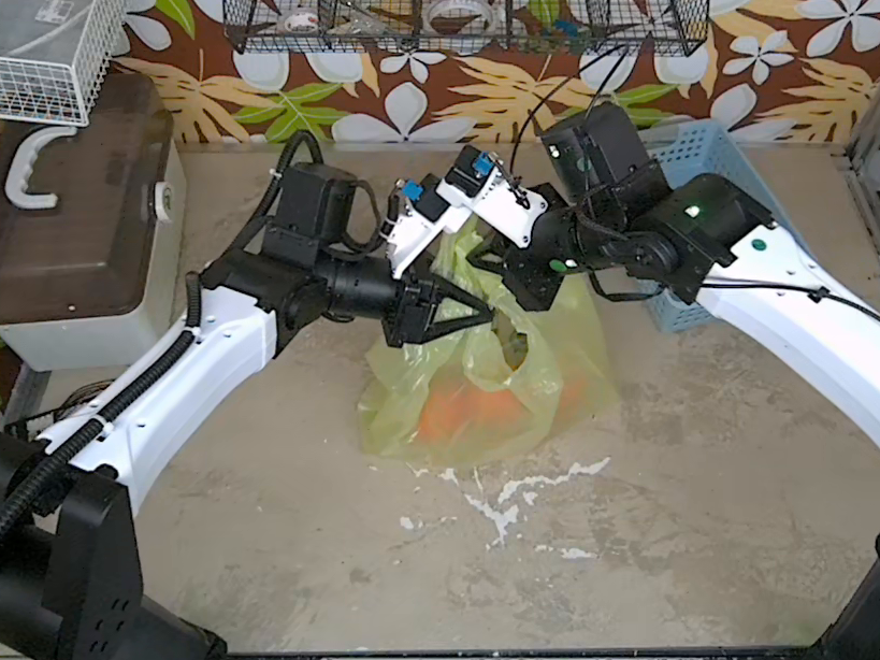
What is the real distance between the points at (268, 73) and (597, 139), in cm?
72.9
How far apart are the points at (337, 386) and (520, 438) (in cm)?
26.6
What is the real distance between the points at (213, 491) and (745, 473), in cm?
61.3
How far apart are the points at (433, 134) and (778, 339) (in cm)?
80.7
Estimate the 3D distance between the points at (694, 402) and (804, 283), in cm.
49.5
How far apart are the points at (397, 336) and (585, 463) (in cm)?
35.2
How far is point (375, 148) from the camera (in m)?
1.271
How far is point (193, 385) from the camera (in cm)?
51.8
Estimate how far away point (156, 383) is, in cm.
50.5
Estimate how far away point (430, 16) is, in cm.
98.5
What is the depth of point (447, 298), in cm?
70.9
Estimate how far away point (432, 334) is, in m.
0.720
